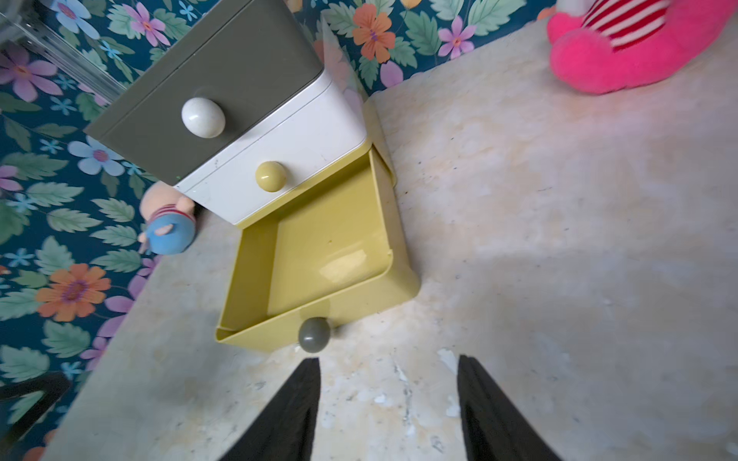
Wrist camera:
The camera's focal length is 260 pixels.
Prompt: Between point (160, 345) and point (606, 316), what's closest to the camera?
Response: point (606, 316)

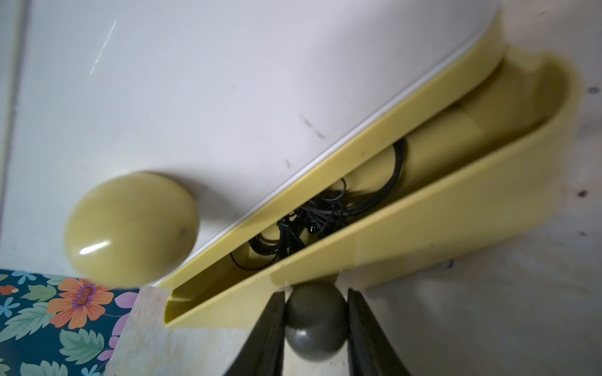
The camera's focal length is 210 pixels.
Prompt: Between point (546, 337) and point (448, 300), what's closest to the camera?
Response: point (546, 337)

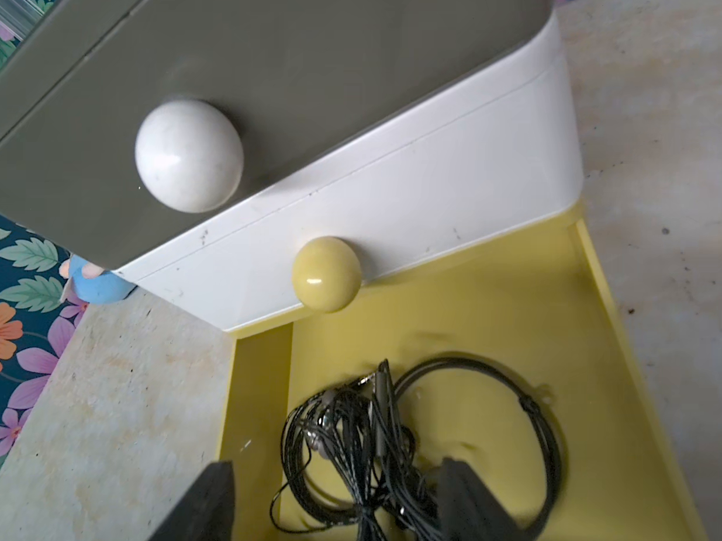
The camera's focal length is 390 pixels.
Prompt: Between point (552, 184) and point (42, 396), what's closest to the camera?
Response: point (552, 184)

